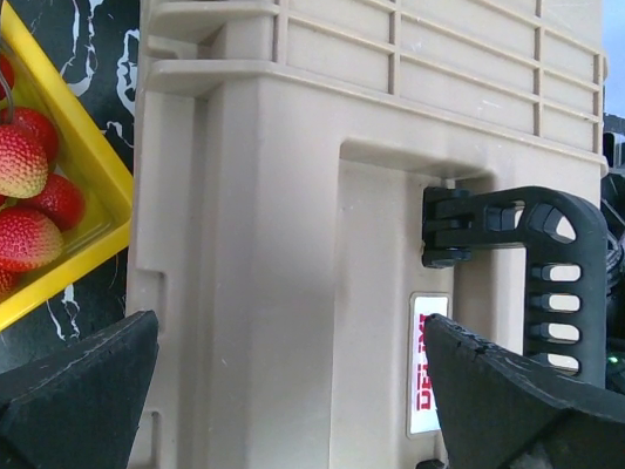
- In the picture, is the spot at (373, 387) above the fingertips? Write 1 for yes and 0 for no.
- 0
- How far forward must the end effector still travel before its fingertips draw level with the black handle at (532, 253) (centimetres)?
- around 2.3 cm
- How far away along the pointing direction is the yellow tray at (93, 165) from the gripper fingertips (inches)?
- around 5.6 in
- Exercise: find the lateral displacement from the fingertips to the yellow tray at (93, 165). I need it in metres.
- left: 0.121 m
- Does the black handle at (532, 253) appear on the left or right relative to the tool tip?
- right
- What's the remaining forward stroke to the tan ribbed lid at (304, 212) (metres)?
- around 0.028 m
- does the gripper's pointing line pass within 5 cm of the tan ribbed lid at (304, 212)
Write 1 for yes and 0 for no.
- 1
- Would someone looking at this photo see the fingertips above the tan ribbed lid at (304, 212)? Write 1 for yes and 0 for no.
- 0
